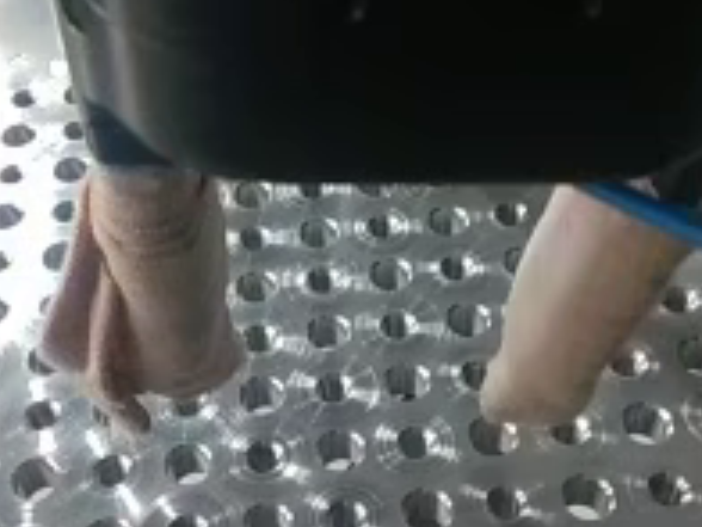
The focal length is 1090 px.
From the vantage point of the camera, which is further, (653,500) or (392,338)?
(392,338)

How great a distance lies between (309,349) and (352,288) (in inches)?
0.71

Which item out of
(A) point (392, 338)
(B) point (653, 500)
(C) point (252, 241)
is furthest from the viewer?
(C) point (252, 241)

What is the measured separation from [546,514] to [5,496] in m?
0.10

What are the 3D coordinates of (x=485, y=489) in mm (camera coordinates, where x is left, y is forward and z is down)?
(-24, 194, 40)

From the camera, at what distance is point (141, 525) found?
0.19 m

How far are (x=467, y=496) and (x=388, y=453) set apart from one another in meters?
0.02

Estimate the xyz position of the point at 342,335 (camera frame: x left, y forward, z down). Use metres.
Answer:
(0.002, 0.220, 0.015)

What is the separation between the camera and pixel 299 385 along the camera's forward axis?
211 millimetres

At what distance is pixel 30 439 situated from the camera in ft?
0.68

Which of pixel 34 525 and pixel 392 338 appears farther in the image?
pixel 392 338

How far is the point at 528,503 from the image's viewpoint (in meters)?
0.19

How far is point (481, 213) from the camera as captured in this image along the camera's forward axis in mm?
241

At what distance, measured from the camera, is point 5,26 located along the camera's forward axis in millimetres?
298

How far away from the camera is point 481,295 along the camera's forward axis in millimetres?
225

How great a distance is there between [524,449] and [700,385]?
1.45 inches

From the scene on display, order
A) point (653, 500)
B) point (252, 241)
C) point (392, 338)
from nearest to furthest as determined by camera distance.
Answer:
1. point (653, 500)
2. point (392, 338)
3. point (252, 241)

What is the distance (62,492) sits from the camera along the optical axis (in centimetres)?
19.7

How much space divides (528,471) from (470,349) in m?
0.03

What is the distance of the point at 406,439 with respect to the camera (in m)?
0.20

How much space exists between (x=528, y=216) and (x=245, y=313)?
66mm

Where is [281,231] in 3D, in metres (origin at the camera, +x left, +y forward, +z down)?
(0.015, 0.240, -0.007)
